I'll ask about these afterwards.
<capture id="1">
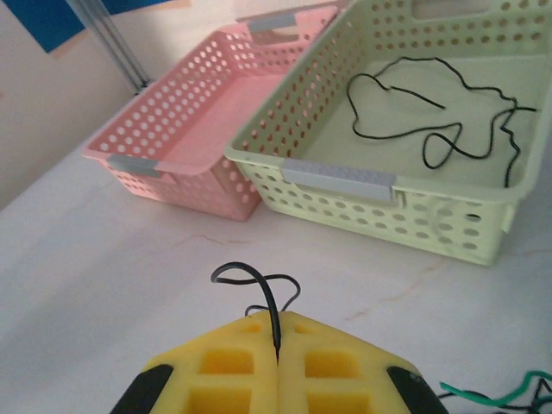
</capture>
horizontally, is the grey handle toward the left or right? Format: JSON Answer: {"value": "right"}
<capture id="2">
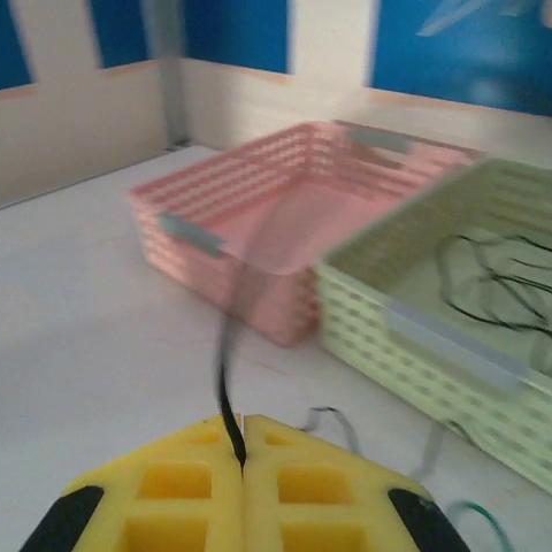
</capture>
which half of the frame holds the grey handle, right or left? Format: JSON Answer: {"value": "right"}
